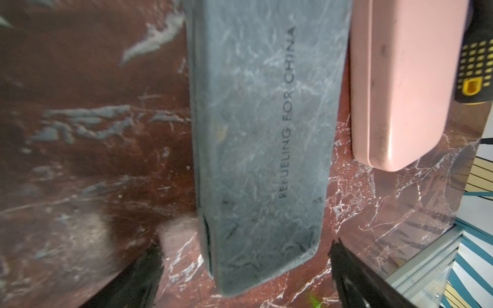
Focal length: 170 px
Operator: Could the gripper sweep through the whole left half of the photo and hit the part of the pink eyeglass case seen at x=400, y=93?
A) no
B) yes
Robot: A) no
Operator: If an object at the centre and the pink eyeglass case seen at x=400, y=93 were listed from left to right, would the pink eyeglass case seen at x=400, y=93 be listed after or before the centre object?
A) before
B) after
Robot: B) after
